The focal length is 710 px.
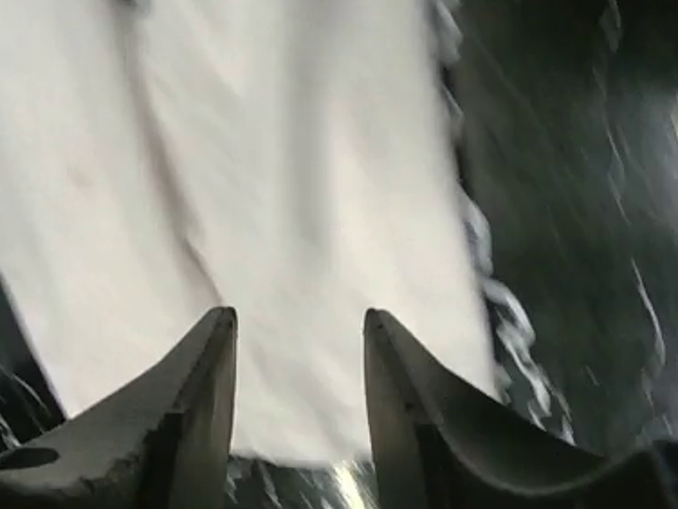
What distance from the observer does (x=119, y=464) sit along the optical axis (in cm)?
6.9

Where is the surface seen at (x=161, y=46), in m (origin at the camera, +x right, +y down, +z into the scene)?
(-0.061, -0.072, 0.239)

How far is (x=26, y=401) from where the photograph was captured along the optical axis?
0.420 meters

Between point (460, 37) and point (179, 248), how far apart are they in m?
0.144

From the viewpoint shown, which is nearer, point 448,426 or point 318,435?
point 448,426

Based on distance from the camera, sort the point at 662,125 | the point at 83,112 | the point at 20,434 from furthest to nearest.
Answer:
the point at 20,434
the point at 83,112
the point at 662,125

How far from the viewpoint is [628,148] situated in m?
0.204

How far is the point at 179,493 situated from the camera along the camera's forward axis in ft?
0.285

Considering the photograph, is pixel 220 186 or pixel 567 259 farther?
pixel 220 186

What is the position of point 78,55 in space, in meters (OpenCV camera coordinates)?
(-0.097, -0.074, 0.256)

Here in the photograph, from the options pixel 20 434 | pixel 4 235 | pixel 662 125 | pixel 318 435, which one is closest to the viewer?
pixel 662 125

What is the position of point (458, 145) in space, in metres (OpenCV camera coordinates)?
(0.037, -0.034, 0.223)

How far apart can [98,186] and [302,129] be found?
0.101 meters

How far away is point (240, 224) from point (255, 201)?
0.013 meters

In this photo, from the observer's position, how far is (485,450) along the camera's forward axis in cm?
7.7

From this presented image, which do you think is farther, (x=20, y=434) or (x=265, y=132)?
(x=20, y=434)

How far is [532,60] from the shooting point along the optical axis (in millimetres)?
201

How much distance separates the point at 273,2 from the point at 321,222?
3.11 inches

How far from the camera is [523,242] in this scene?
9.16 inches

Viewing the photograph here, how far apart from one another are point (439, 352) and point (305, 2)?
134 mm

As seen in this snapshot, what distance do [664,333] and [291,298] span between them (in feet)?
0.430

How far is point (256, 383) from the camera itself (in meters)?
0.302

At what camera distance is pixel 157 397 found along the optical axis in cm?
9.4
